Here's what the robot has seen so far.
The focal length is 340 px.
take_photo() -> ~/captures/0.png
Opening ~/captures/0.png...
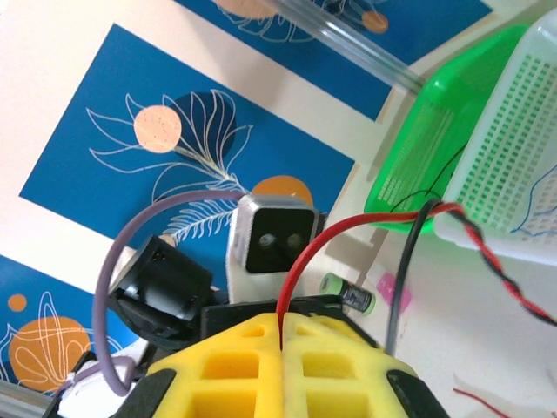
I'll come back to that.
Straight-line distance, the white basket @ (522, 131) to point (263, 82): 0.52 m.
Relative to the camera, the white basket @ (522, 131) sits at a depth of 0.47 m.
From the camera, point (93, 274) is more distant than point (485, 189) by 0.26 m.
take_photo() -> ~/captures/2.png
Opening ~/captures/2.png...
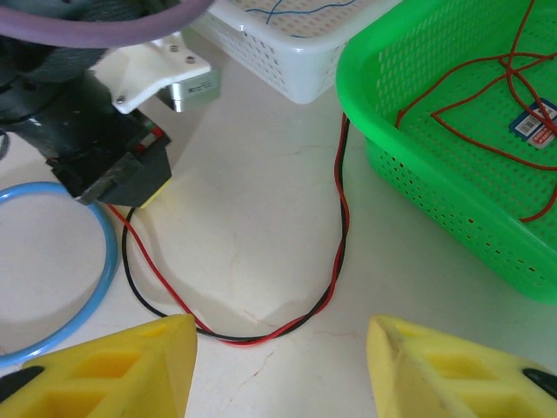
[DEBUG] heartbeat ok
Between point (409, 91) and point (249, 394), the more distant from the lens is point (409, 91).
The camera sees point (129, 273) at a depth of 0.27 m.
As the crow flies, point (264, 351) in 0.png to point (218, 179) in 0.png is 0.72 m.
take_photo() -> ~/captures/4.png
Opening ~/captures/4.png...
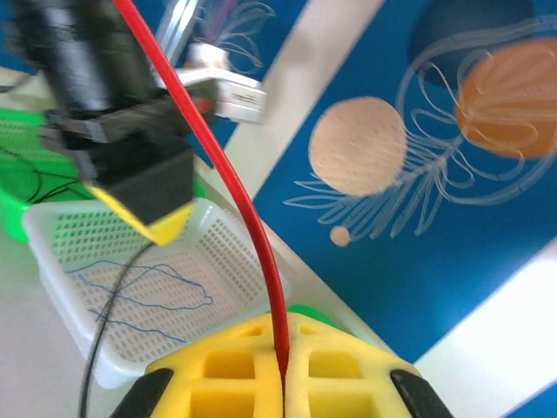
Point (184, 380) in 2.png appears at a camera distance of 0.09 m.
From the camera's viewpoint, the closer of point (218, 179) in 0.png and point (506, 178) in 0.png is point (506, 178) in 0.png.
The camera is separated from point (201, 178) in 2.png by 0.31 m.
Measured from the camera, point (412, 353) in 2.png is 0.07 m away.
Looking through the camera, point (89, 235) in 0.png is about 0.72 m away.
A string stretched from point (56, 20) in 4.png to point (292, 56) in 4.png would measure 0.55 m.
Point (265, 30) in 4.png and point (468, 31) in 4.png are 0.36 m apart.
